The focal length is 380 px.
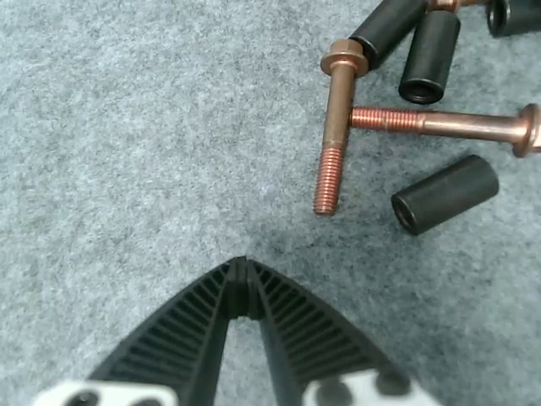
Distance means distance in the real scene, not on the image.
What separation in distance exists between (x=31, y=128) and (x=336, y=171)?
0.514ft

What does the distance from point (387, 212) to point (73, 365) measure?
0.145m

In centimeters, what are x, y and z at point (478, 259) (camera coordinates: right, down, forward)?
(8.0, 2.1, 14.6)

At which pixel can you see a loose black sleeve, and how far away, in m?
(445,194), 0.138 m

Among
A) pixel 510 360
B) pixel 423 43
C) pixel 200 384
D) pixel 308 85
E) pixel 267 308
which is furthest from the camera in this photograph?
pixel 308 85

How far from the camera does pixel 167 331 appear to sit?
9.3cm

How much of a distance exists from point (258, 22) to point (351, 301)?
0.141m

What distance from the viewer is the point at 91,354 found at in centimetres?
16.0

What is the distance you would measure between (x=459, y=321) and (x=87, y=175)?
0.173 meters

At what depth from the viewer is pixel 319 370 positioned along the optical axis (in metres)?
0.080

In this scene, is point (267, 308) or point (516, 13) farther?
point (516, 13)

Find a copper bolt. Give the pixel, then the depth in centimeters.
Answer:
[334, 126], 15.9 centimeters

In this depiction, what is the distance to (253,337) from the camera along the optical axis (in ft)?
0.495

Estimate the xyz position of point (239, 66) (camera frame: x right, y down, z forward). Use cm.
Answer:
(-1.4, -6.7, 18.7)

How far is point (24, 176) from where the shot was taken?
0.621 feet

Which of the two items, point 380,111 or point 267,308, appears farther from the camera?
point 380,111

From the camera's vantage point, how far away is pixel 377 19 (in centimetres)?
16.2

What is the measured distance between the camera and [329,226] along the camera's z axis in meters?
0.159

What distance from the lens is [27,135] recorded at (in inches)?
7.71
